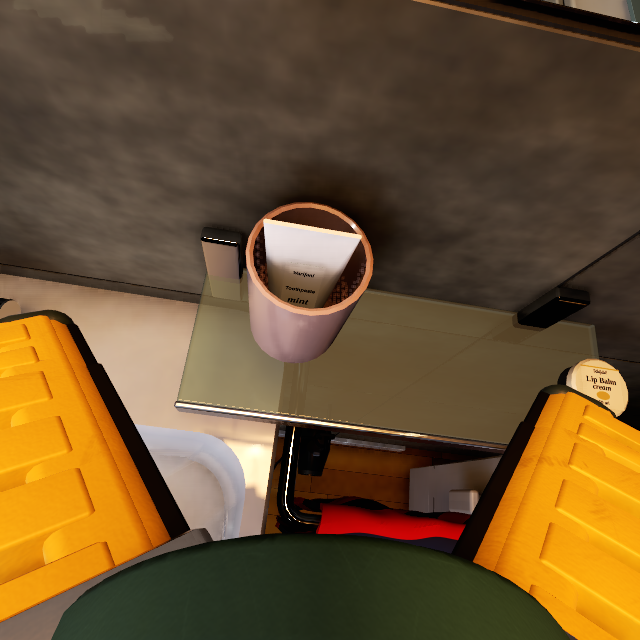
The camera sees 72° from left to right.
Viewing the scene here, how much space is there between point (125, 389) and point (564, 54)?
0.397m

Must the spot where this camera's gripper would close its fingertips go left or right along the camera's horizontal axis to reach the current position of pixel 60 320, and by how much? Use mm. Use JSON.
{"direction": "left", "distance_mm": 56}

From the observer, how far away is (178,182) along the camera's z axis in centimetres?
26.9

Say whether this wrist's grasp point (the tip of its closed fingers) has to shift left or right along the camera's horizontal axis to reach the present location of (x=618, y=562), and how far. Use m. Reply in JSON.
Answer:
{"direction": "right", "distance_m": 0.048}

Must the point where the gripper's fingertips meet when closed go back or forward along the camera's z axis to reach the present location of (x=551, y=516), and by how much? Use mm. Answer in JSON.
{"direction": "back", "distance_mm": 43}

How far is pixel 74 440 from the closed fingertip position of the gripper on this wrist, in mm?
59

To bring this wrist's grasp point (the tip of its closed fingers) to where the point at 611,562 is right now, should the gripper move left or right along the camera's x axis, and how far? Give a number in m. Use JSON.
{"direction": "right", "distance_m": 0.046}

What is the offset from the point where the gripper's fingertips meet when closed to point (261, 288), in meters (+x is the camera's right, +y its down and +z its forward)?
(-0.029, -0.037, 0.125)

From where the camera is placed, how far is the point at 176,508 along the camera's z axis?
0.214 feet

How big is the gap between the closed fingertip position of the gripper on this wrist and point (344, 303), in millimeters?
133

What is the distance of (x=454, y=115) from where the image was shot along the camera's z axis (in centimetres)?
20.3

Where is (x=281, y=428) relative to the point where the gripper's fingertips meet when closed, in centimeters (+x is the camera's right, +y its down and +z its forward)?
(-10.4, 28.0, 110.7)

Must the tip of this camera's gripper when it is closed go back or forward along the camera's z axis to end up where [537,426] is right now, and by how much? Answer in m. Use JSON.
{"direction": "back", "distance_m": 0.019}

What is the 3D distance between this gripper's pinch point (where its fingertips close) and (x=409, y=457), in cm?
129.0

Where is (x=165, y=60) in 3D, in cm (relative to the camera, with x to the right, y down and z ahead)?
(-6.7, -11.3, 19.2)

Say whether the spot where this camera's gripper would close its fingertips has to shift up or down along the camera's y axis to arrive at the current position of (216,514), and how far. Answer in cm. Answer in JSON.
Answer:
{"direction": "down", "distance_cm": 18.4}

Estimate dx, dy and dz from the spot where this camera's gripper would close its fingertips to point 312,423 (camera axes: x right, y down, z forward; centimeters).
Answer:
(-0.3, 5.4, 20.2)

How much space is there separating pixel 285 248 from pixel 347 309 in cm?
5.0

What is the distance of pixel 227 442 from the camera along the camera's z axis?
403 millimetres

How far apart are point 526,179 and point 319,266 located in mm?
120
